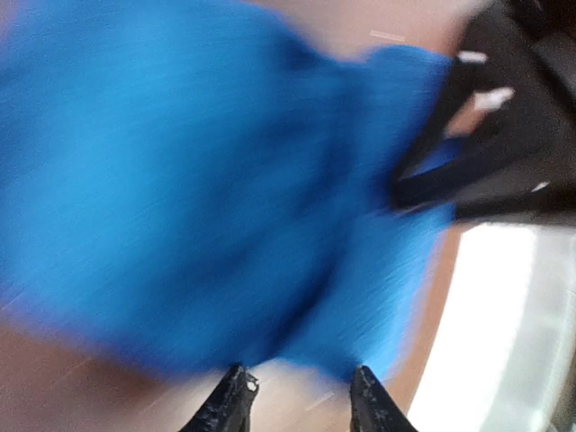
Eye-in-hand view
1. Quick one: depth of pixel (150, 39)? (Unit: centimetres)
9.0 cm.
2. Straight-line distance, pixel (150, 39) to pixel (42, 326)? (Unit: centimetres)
11.2 cm.
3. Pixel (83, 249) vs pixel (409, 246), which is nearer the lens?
Pixel (83, 249).
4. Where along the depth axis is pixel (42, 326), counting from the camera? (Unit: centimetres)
7.7 cm.
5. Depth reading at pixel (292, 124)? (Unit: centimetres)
12.1 cm.
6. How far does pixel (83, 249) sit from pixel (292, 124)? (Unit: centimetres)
9.3 cm.
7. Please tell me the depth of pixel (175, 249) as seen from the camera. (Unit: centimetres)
9.8 cm.
